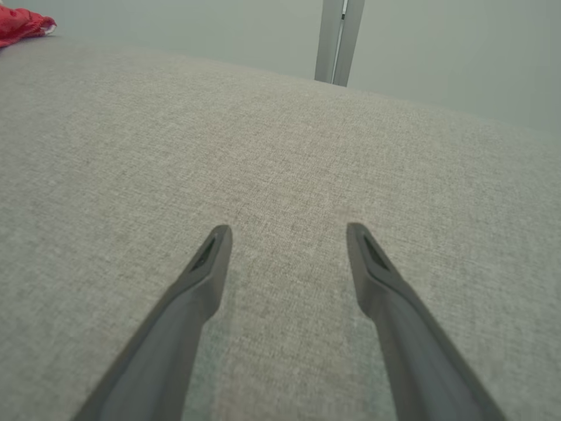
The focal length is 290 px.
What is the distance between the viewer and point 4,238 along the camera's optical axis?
0.12 meters

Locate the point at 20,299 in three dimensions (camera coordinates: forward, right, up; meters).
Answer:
(0.105, -0.100, -0.034)

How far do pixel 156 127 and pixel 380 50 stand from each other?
519 mm

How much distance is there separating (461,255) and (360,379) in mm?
77

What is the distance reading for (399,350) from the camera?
2.64 inches

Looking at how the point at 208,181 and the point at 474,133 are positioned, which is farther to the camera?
the point at 474,133

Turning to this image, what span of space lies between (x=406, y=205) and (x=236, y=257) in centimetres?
9.4

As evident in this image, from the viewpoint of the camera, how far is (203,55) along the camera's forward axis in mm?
669

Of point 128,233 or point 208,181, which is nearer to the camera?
point 128,233

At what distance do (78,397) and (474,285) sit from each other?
0.15 metres

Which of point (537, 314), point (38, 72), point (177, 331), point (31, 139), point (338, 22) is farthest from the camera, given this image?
point (338, 22)

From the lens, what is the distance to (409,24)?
51.0 centimetres

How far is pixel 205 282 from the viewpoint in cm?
8.0

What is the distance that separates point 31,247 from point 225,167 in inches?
3.85

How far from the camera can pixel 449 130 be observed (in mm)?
228

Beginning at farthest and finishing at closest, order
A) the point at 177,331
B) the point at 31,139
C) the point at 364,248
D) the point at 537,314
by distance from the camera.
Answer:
the point at 31,139
the point at 537,314
the point at 364,248
the point at 177,331

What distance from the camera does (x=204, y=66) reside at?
304 mm

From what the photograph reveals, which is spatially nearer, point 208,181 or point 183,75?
point 208,181

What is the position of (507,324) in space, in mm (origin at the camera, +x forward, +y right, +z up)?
(111, 89, -45)

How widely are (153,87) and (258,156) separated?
0.14 m

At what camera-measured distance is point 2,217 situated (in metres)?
0.13

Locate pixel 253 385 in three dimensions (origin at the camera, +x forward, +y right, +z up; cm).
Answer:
(9.2, -0.9, -5.6)

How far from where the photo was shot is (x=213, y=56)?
2.173 ft
